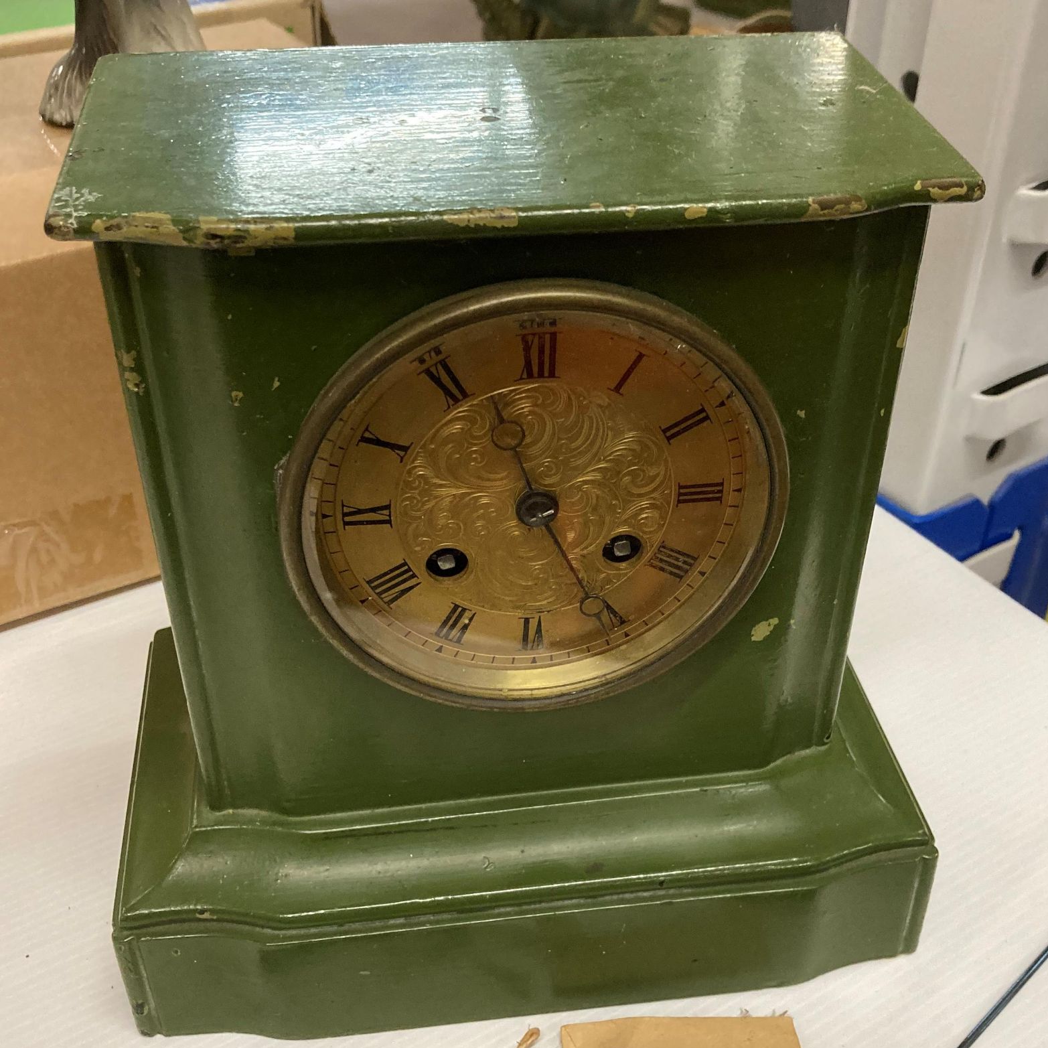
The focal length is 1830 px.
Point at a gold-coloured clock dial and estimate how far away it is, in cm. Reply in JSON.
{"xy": [534, 495], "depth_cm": 39.7}
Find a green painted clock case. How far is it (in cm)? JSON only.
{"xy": [395, 783], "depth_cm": 44.2}
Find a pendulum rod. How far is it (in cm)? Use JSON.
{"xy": [1047, 951], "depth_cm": 47.2}
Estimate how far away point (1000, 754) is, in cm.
53.0
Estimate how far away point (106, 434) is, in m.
0.55
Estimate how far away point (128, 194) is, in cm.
35.5
